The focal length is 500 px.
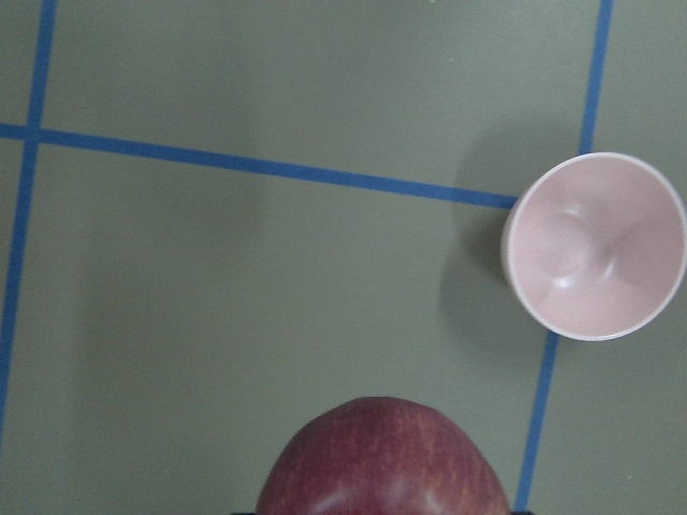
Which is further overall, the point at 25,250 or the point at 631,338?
the point at 631,338

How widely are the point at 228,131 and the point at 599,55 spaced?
265 millimetres

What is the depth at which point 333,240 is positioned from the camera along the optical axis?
1.107 ft

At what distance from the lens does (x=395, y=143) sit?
13.24 inches

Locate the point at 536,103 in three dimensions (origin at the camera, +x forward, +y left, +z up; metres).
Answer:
(0.342, -0.132, 0.107)

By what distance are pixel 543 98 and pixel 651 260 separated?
5.18 inches

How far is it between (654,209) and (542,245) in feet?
0.242

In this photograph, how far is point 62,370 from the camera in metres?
0.333

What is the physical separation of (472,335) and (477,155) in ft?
0.406

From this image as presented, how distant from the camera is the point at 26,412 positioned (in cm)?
33.1

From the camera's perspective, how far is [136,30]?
0.327 metres

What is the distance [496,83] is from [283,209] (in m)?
0.168

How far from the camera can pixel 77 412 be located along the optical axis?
0.337 m

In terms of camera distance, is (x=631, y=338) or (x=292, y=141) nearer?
(x=292, y=141)

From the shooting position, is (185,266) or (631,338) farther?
(631,338)

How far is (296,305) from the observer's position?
1.120 feet

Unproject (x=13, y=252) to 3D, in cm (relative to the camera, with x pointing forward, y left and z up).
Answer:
(32.9, 21.8, 0.5)

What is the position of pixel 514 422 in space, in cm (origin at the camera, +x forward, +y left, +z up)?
(34.9, -12.0, -11.4)

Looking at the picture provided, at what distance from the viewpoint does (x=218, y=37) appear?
329 mm

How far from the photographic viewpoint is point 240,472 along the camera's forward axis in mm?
345

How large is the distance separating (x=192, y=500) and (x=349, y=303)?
0.175 meters
